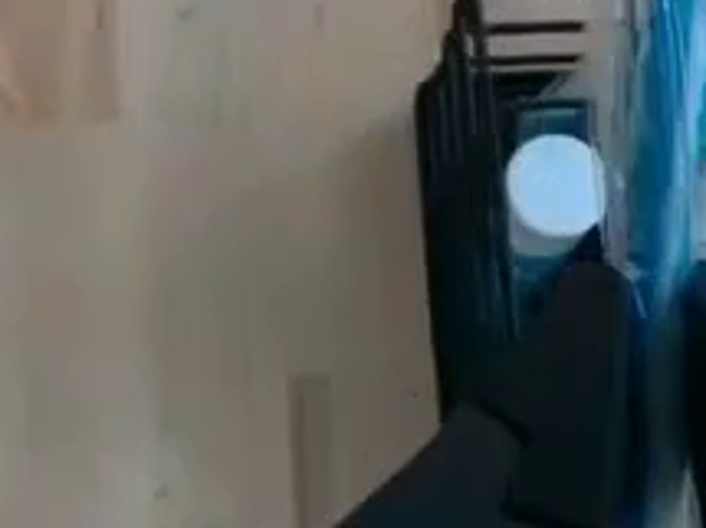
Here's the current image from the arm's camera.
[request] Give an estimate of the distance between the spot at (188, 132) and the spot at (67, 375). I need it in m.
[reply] roughly 0.075 metres
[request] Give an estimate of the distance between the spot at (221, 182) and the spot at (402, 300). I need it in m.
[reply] roughly 0.063 metres
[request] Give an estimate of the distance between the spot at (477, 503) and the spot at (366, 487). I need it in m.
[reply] roughly 0.252 metres
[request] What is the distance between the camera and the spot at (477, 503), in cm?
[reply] The camera is 6.3 centimetres from the spot at (477, 503).
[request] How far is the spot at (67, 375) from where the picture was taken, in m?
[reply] 0.314 metres.
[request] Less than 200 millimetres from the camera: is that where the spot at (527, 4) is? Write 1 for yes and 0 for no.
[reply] 0
